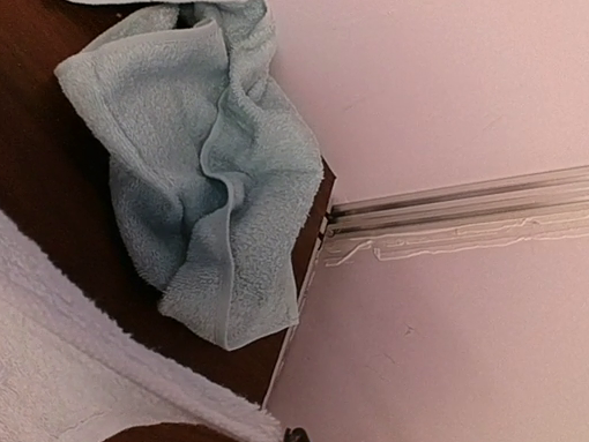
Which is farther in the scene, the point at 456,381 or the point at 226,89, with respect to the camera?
the point at 456,381

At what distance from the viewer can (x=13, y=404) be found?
0.139m

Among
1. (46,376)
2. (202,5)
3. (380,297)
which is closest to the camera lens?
(46,376)

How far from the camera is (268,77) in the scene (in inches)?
12.11

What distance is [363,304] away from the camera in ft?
1.292

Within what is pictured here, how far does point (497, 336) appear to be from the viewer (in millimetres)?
295

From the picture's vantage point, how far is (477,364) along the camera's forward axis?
0.289 metres

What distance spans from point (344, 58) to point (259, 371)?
269mm

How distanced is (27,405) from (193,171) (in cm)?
16.1

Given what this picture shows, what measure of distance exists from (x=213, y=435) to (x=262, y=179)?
0.182 m

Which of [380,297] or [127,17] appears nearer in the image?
[127,17]

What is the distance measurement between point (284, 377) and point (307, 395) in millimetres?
35

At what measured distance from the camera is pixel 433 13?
261mm

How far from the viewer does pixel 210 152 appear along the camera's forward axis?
0.245 m

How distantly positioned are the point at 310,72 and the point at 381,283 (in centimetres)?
22.2

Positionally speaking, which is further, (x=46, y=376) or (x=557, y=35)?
(x=557, y=35)

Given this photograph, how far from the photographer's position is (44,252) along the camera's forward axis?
17.1 cm

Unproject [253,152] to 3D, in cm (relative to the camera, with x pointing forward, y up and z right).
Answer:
(25.5, 4.5, -2.7)

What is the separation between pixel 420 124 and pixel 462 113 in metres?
0.041

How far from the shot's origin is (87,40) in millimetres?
201

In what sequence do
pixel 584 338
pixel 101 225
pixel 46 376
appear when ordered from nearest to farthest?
pixel 46 376 < pixel 101 225 < pixel 584 338

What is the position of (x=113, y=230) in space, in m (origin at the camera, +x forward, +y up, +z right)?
(0.208, -0.005, -0.103)

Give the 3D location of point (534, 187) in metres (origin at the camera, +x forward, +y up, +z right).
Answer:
(0.340, 0.035, 0.238)
